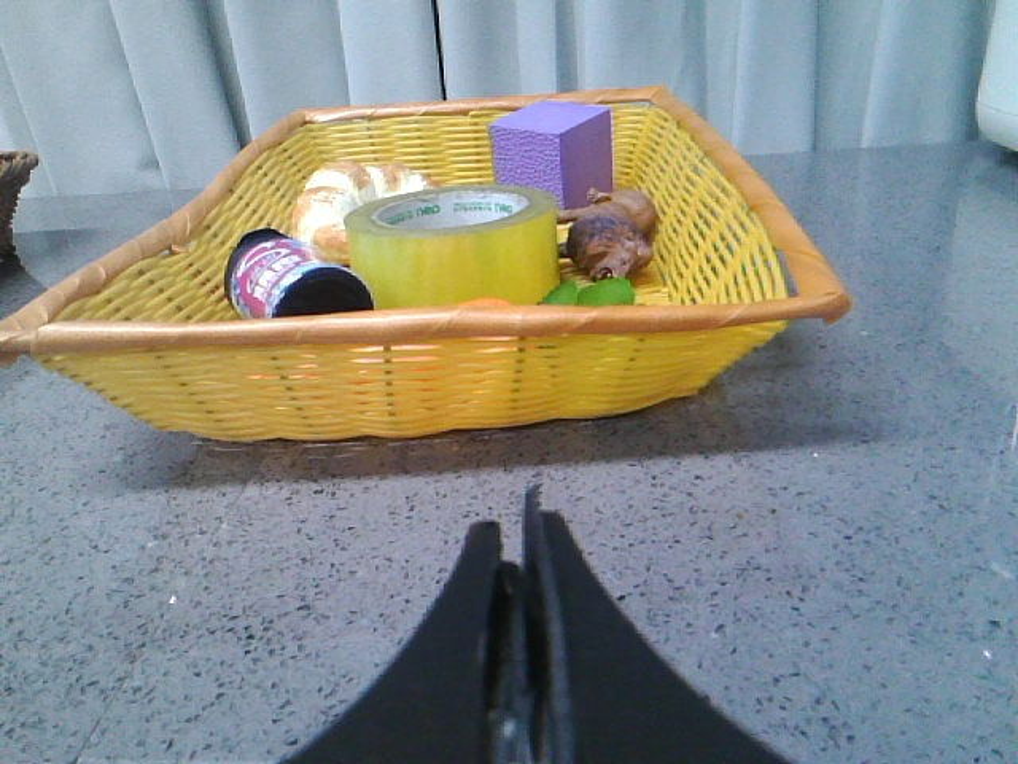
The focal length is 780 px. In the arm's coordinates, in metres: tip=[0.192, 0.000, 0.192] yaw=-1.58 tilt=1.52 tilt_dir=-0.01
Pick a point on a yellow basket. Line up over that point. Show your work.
Yellow basket: at (398, 373)
Going straight down, the gripper lands: below the picture
Offset right in the picture ~ -0.042 m
Offset up in the picture ~ 0.150 m
Picture right, in the arm's axes = (cos(yaw), sin(yaw)) = (cos(-1.58), sin(-1.58)) = (-0.009, -1.000)
Picture up, in the arm's axes = (-sin(yaw), cos(yaw)) = (1.000, -0.009)
Move = offset right * picture right + offset up * picture up = -0.042 * (-0.009, -1.000) + 0.150 * (1.000, -0.009) = (0.150, 0.041) m
Target = tip + move = (0.192, 0.000) + (0.150, 0.041) = (0.342, 0.041) m
Length of the move = sqrt(0.150**2 + 0.041**2) = 0.156 m
Lined up before moving (within 0.02 m)? 0.156 >= 0.02, so no
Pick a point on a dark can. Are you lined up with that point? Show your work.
Dark can: at (285, 279)
Going straight down, the gripper lands: below the picture
Offset right in the picture ~ -0.099 m
Offset up in the picture ~ 0.229 m
Picture right, in the arm's axes = (cos(yaw), sin(yaw)) = (cos(-1.58), sin(-1.58)) = (-0.009, -1.000)
Picture up, in the arm's axes = (-sin(yaw), cos(yaw)) = (1.000, -0.009)
Move = offset right * picture right + offset up * picture up = -0.099 * (-0.009, -1.000) + 0.229 * (1.000, -0.009) = (0.230, 0.097) m
Target = tip + move = (0.192, 0.000) + (0.230, 0.097) = (0.422, 0.097) m
Length of the move = sqrt(0.230**2 + 0.097**2) = 0.250 m
Lined up (within 0.02 m)? 0.250 >= 0.02, so no
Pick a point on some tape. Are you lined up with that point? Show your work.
Tape: at (454, 244)
Going straight down, the gripper lands: below the picture
Offset right in the picture ~ -0.028 m
Offset up in the picture ~ 0.258 m
Picture right, in the arm's axes = (cos(yaw), sin(yaw)) = (cos(-1.58), sin(-1.58)) = (-0.009, -1.000)
Picture up, in the arm's axes = (-sin(yaw), cos(yaw)) = (1.000, -0.009)
Move = offset right * picture right + offset up * picture up = -0.028 * (-0.009, -1.000) + 0.258 * (1.000, -0.009) = (0.258, 0.026) m
Target = tip + move = (0.192, 0.000) + (0.258, 0.026) = (0.450, 0.026) m
Length of the move = sqrt(0.258**2 + 0.026**2) = 0.259 m
Lined up (within 0.02 m)? 0.259 >= 0.02, so no
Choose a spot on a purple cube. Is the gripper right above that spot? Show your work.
Purple cube: at (554, 150)
Going straight down, the gripper lands: below the picture
Offset right in the picture ~ 0.027 m
Offset up in the picture ~ 0.413 m
Picture right, in the arm's axes = (cos(yaw), sin(yaw)) = (cos(-1.58), sin(-1.58)) = (-0.009, -1.000)
Picture up, in the arm's axes = (-sin(yaw), cos(yaw)) = (1.000, -0.009)
Move = offset right * picture right + offset up * picture up = 0.027 * (-0.009, -1.000) + 0.413 * (1.000, -0.009) = (0.413, -0.031) m
Target = tip + move = (0.192, 0.000) + (0.413, -0.031) = (0.605, -0.031) m
Length of the move = sqrt(0.413**2 + (-0.031)**2) = 0.414 m
Lined up (within 0.02 m)? 0.414 >= 0.02, so no
